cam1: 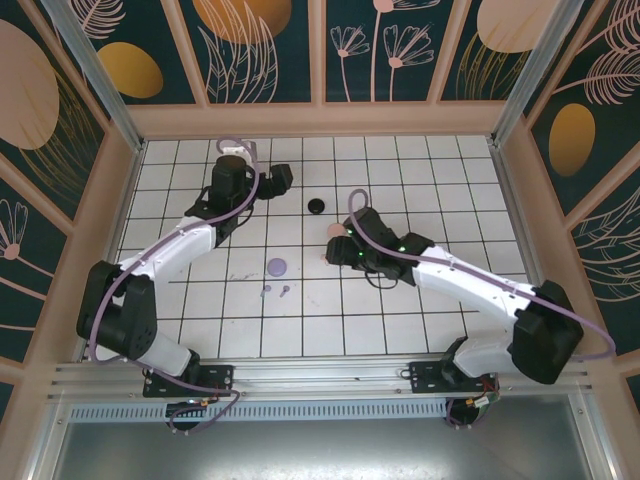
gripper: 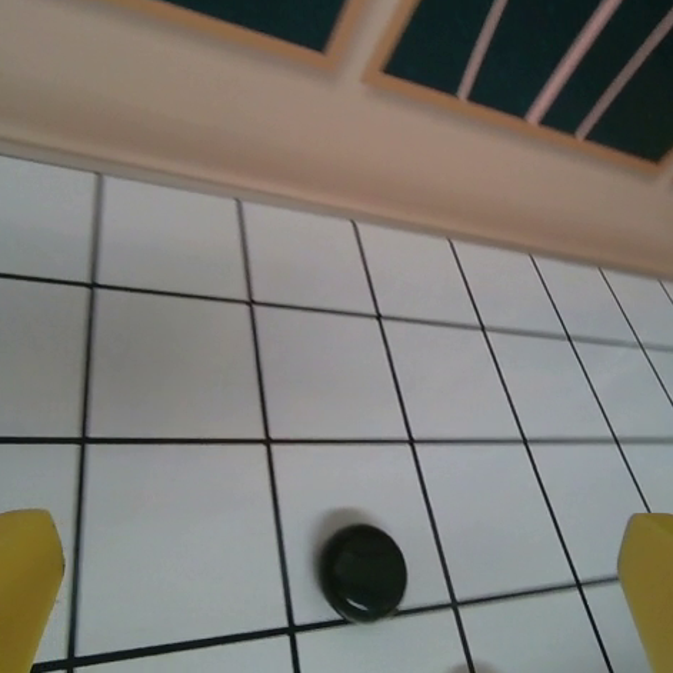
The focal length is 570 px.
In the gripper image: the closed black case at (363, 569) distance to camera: 29.1cm
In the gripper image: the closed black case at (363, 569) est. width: 4.8cm
